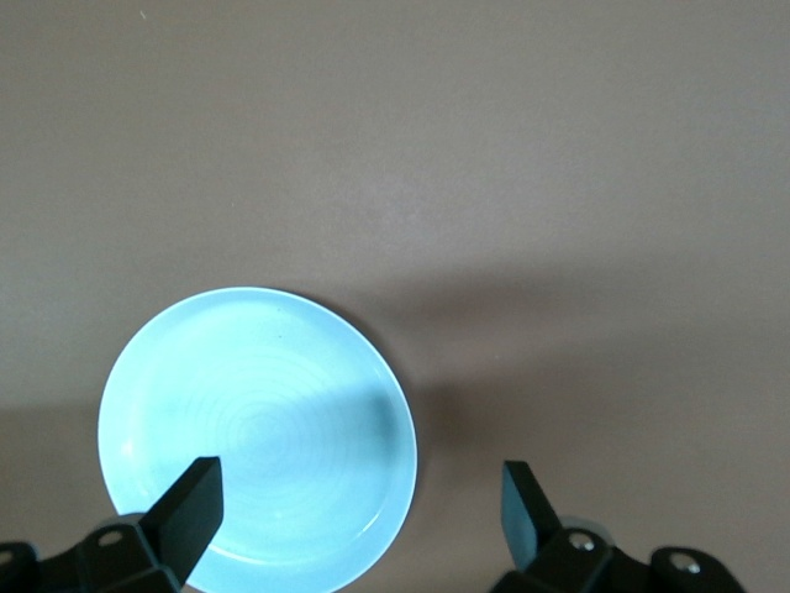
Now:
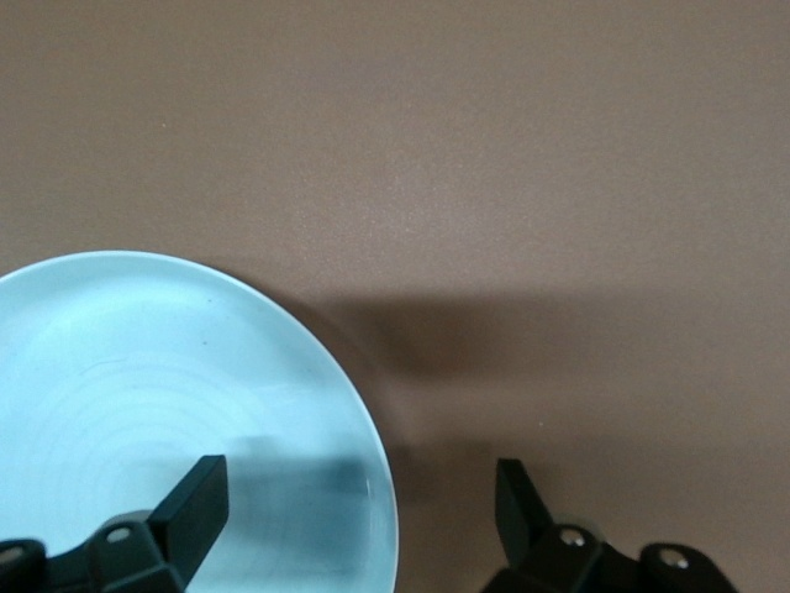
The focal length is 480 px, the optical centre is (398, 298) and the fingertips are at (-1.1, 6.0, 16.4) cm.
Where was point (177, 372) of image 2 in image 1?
[265, 357]
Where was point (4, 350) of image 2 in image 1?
[156, 363]
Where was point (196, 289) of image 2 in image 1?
[268, 304]
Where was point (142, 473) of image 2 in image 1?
[254, 422]
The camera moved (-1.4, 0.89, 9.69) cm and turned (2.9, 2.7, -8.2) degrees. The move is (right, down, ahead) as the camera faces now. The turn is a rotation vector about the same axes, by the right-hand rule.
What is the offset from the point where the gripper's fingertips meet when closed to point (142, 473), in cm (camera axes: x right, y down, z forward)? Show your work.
In image 1: (254, 422)
Lens distortion: small
With the camera's turn undone = (254, 422) rotated by (-2.9, -2.7, 8.2) degrees = (208, 426)
Shift in x = 208 - 142 = 66 px
Pixels from centre = 208 - 398 = -190 px
Depth = (focal length × move right - pixels from centre × move ahead) / shift = (480 × (-1.4) - (-190) × 9.69) / 66 = (-672 - (-1841.1)) / 66 = 1169.1 / 66 = 17.7 cm
Right of the camera ≈ -9.6 cm
Down from the camera ≈ 6.6 cm
Offset = (right, down, depth) - fingertips = (-9.6, 6.6, 17.7) - (-1.1, 6.0, 16.4) = (-8.5, 0.6, 1.3) cm
Would closing now pinch that exact spot? no
